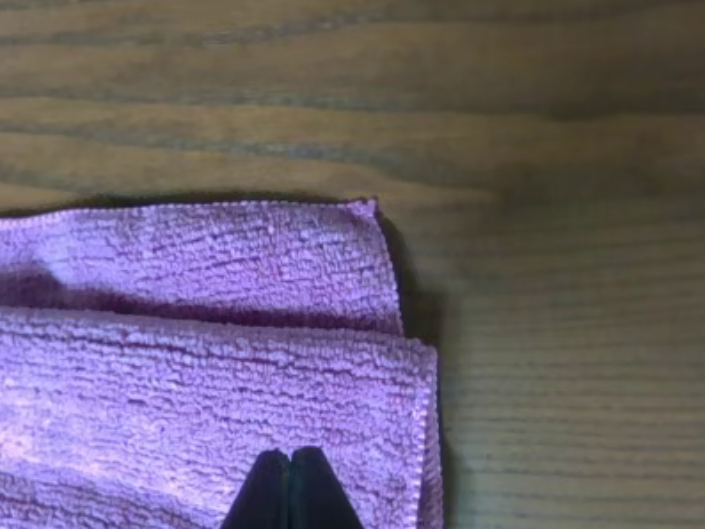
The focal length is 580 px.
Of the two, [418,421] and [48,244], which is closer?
[418,421]

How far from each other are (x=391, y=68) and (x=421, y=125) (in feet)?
0.06

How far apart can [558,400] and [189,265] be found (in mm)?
111

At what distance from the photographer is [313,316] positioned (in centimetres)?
16.5

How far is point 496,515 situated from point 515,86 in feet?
0.39

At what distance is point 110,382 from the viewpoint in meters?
0.16

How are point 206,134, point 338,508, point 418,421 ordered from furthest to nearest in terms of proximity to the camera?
1. point 206,134
2. point 418,421
3. point 338,508

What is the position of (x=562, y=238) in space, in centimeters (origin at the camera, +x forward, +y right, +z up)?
(16.2, 5.5, 0.7)

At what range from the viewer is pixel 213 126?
17.3cm

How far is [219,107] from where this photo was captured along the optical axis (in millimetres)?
173

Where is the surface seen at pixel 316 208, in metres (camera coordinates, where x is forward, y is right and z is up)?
(0.166, -0.011, 0.016)

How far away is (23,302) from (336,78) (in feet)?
0.41

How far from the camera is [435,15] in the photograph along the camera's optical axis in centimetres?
16.4

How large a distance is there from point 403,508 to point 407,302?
55 millimetres

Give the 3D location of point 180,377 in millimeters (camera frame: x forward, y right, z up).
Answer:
(156, -48, -32)

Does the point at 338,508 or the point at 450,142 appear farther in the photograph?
the point at 450,142

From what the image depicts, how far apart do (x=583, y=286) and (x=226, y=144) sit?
10.9 centimetres

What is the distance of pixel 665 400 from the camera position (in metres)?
0.16

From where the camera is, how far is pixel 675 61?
0.518ft

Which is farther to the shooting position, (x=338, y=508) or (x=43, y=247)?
(x=43, y=247)

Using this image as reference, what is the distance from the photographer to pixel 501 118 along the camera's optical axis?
0.16 metres

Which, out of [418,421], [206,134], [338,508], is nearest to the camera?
[338,508]

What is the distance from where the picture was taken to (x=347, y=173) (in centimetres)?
16.9
